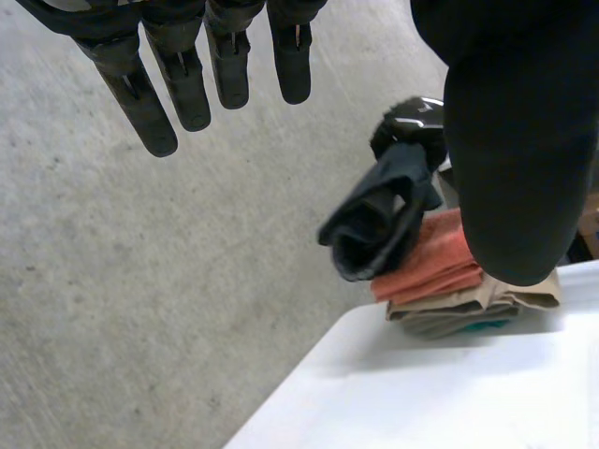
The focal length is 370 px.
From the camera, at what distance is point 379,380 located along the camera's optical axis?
23.77 inches

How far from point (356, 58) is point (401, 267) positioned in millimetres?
1126

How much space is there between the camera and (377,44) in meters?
1.630

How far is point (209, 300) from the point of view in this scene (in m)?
0.723

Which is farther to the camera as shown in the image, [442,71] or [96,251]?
[442,71]

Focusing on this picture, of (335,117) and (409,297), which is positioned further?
(335,117)

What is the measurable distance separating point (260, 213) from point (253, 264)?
13.0 centimetres

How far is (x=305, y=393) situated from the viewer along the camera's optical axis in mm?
686

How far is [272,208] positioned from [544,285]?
0.595m

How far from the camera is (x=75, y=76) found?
26.24 inches

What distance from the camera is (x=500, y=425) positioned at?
40.7 centimetres

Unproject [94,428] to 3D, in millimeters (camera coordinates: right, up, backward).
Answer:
(-303, -296, -535)

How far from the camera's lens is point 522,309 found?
58.4 centimetres

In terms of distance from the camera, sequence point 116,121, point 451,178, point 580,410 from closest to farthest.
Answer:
point 580,410, point 116,121, point 451,178

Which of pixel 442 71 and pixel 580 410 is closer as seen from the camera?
pixel 580 410

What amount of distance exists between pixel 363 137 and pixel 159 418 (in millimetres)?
1063

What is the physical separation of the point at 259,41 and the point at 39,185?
0.746 m

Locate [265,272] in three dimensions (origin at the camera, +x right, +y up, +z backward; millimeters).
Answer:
(-80, -103, -840)

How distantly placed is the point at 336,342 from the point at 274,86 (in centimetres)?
72.1

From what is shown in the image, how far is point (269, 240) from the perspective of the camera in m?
0.876

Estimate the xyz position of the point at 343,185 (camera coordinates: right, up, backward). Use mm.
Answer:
(136, 131, -1151)

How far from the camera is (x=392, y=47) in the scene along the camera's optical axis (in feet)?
5.724

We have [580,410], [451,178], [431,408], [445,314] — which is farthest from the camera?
[451,178]
